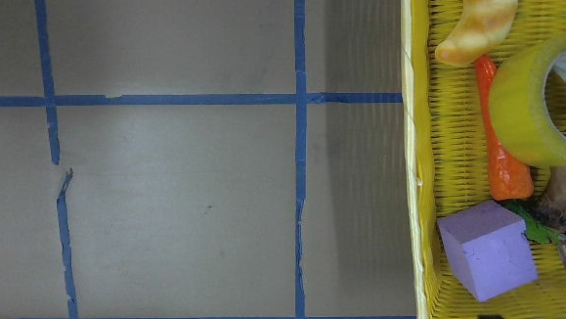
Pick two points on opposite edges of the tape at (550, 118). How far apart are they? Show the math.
Actual span ~ 10.2 cm
Endpoints: (550, 39), (550, 165)
Span in pixels = 165 - 39 = 126 px
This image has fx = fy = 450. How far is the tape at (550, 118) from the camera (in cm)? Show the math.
Depth = focal length * actual span / span in pixels = 450 * 10.2 / 126 = 36.4 cm
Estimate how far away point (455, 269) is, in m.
0.42
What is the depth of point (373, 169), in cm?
44.6
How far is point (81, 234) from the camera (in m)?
0.46
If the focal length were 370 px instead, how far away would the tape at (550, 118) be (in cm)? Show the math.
Depth = focal length * actual span / span in pixels = 370 * 10.2 / 126 = 30.0 cm
